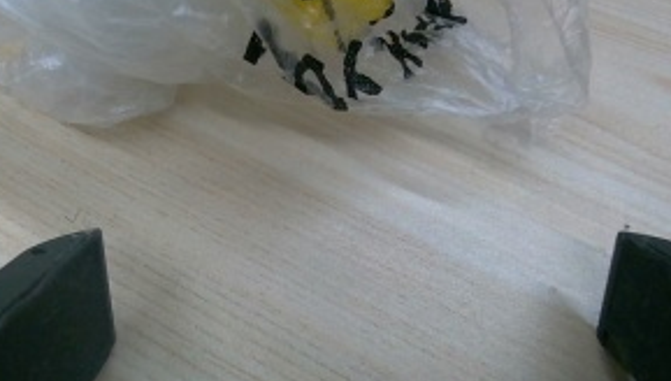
The camera is separated from the point at [563, 140] by 12.1 centimetres.
From the camera's viewpoint, the closer of the point at [347, 354] and the point at [428, 96] is the point at [347, 354].
The straight-line distance between the point at [347, 354] and the point at [669, 94] is 10.3 centimetres.
From the look of it, the point at [305, 279] is 10.1 centimetres from the camera.
